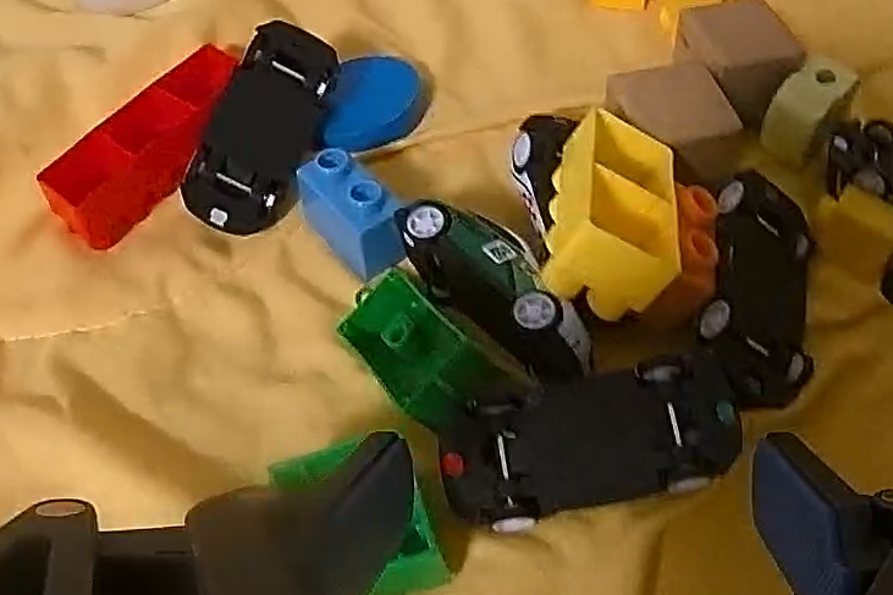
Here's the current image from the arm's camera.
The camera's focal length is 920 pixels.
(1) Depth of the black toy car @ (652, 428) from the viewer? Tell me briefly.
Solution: Around 189 mm.
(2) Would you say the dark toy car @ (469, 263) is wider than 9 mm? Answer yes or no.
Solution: yes
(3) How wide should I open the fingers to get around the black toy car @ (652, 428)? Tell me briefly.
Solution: Around 26 mm, I'd say.
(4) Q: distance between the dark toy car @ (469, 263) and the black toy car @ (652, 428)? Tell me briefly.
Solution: Estimated: 55 mm.
